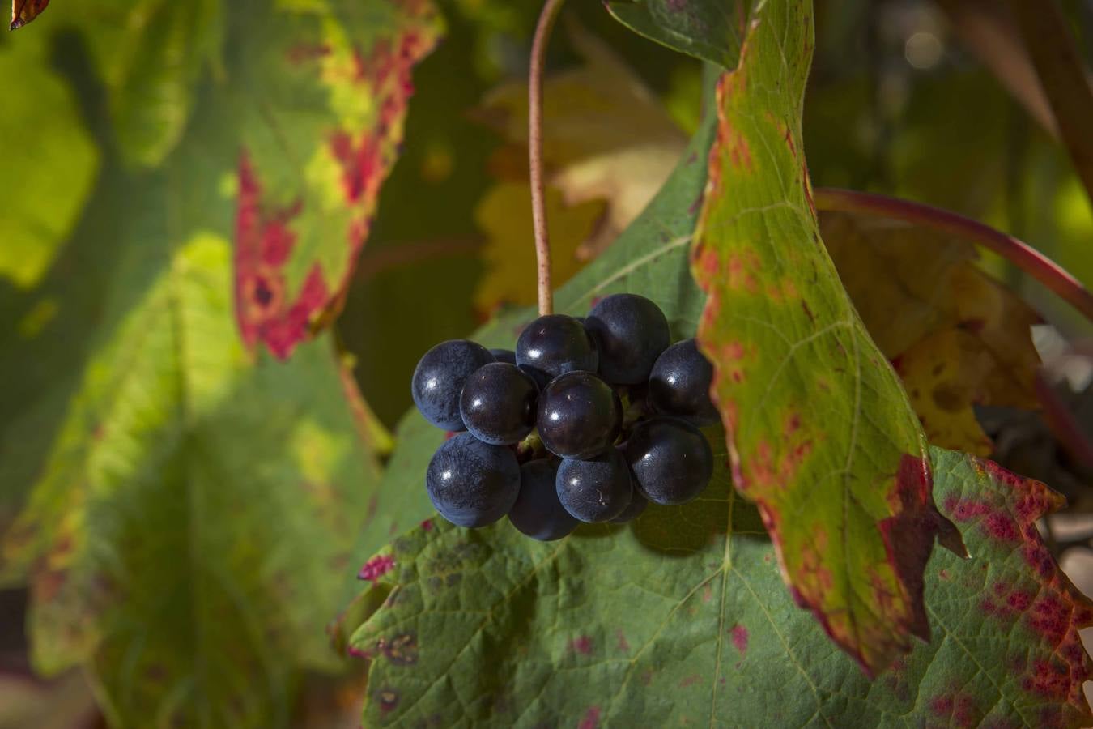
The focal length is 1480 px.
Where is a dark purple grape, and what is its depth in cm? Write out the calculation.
Position in the image: (472, 481)
Opposite edges: (428, 469), (518, 493)
Apparent size = sqrt((518 - 428)^2 + (493 - 469)^2) = 93 px
True size: about 1.4 cm
Distance = focal length * true size / apparent size = 1480 * 1.4 / 93 = 22.3 cm
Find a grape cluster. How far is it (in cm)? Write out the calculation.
Position in the image: (568, 421)
Opposite edges: (437, 449), (708, 394)
Apparent size = sqrt((708 - 437)^2 + (449 - 394)^2) = 277 px
True size: about 4.2 cm
Distance = focal length * true size / apparent size = 1480 * 4.2 / 277 = 22.4 cm
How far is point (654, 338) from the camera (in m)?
0.230
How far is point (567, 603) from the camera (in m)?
0.250
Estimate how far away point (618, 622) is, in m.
0.247
